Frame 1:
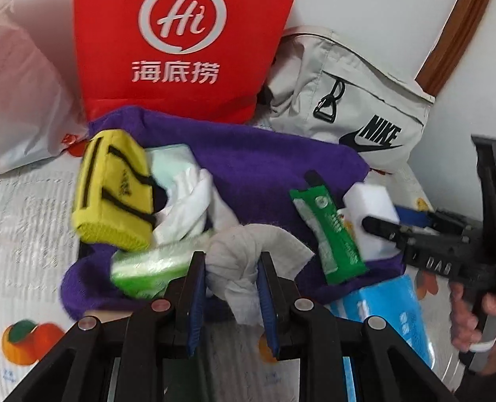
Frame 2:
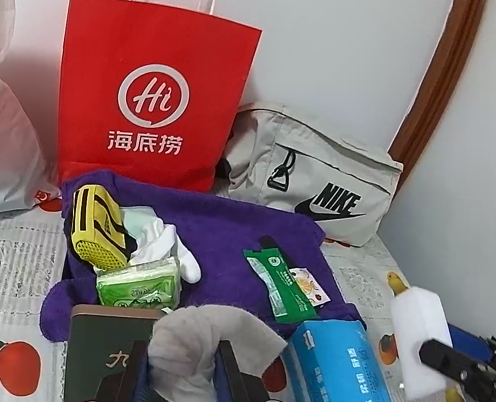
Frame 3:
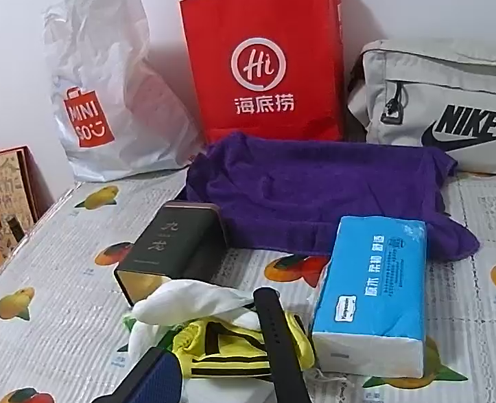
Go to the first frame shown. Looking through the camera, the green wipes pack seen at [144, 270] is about fourteen centimetres away.
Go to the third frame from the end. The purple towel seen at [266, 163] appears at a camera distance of thirty-two centimetres.
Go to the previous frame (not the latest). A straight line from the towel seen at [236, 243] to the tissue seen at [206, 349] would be thirty-two centimetres long.
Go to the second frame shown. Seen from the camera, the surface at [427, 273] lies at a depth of sixty-six centimetres.
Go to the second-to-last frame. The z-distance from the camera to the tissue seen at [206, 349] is eleven centimetres.
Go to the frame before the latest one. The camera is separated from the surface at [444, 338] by nineteen centimetres.
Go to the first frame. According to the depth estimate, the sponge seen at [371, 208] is twenty-three centimetres from the camera.
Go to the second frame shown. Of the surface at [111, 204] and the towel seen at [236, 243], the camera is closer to the surface at [111, 204].
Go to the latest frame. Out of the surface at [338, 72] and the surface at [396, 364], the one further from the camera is the surface at [338, 72].
